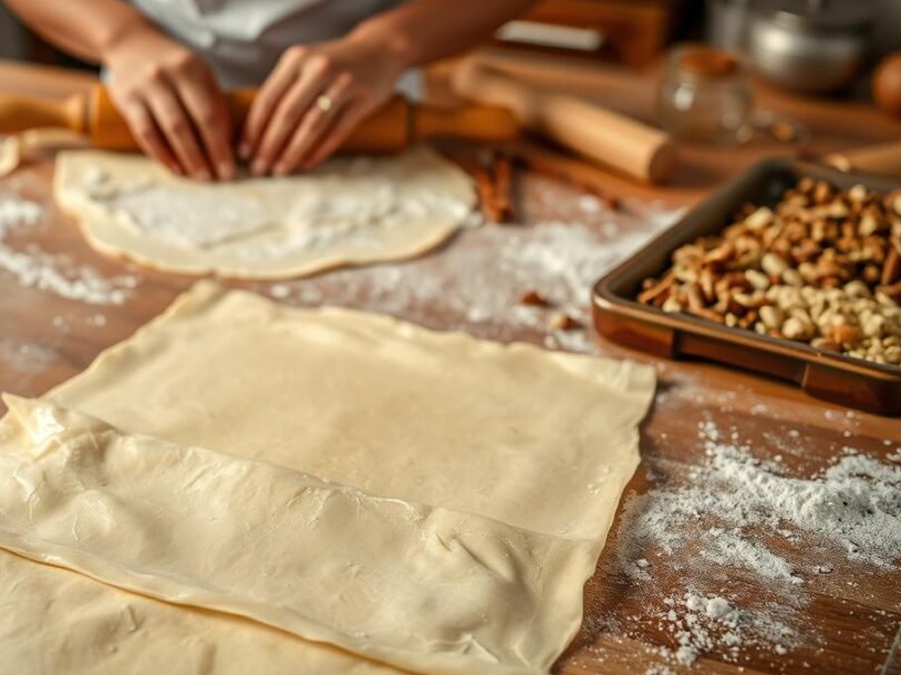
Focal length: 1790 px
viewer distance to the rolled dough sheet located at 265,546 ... 36 inches
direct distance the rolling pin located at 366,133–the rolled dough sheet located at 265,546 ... 18 inches
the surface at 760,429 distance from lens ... 40 inches
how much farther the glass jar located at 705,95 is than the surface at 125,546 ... 16 inches
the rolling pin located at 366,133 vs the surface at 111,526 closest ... The surface at 111,526
